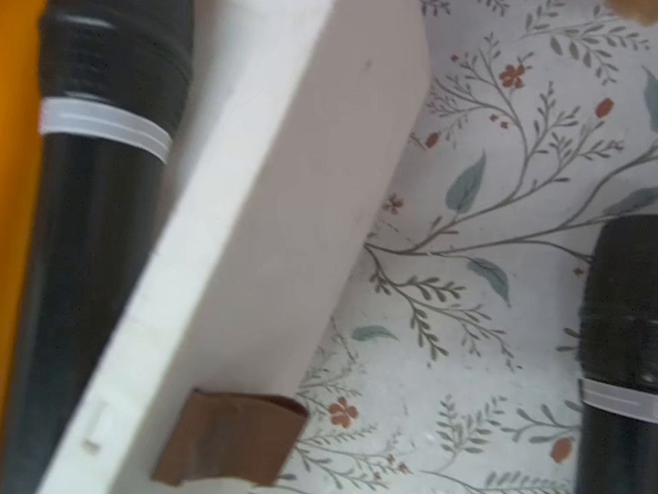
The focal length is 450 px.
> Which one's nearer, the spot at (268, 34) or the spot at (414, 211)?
Looks like the spot at (268, 34).
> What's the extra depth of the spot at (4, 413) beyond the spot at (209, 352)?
Around 3.5 cm deeper.
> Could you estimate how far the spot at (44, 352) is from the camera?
Roughly 13.5 cm.
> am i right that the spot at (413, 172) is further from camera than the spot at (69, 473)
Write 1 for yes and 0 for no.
1
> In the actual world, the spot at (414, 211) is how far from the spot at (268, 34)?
About 15.0 cm apart.
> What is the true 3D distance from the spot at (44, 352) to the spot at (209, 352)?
About 6.3 cm apart.
